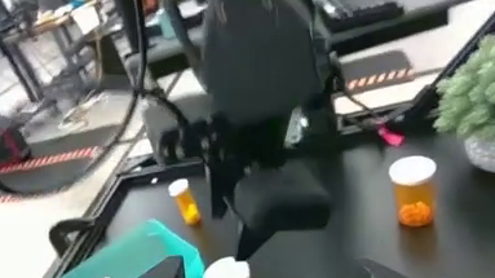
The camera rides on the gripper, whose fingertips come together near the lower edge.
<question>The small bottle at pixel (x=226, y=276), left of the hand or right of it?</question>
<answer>left</answer>
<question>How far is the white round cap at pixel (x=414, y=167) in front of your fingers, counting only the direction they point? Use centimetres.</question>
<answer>33.1 centimeters</answer>
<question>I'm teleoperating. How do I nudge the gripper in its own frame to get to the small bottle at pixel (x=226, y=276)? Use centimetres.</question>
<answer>left by 1.6 centimeters; down by 14.4 centimeters; forward by 24.8 centimeters</answer>
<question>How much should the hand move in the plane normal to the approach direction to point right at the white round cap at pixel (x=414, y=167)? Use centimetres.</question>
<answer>right by 18.1 centimeters; down by 6.1 centimeters</answer>
